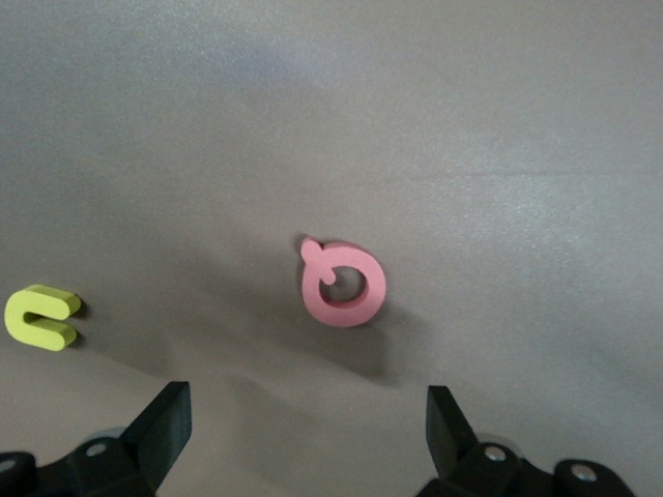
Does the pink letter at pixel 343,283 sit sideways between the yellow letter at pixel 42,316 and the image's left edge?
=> no
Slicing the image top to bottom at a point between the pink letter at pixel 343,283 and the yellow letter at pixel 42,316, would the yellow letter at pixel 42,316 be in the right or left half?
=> left
